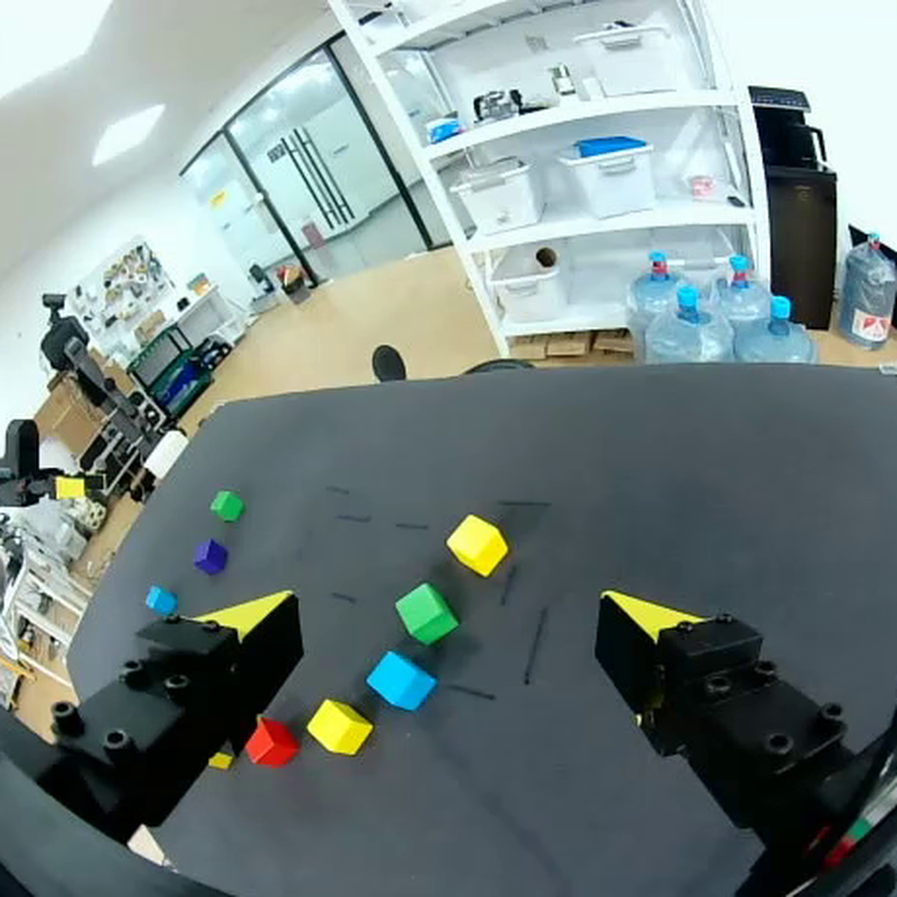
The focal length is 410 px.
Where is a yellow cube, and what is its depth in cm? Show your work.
Position in the image: (478, 545)
Edges: (457, 527), (498, 560)
Size in pixels = sqrt((498 - 457)^2 + (560 - 527)^2) = 53 px
True size: about 4.0 cm
Depth = focal length * true size / size in pixels = 410 * 4.0 / 53 = 30.9 cm
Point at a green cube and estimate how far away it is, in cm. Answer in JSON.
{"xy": [426, 615], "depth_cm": 27.4}
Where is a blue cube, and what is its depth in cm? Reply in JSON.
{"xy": [400, 681], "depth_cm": 24.3}
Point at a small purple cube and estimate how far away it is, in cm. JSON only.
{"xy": [209, 554], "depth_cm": 42.1}
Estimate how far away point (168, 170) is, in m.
3.013
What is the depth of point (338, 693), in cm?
28.1
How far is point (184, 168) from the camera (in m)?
3.020
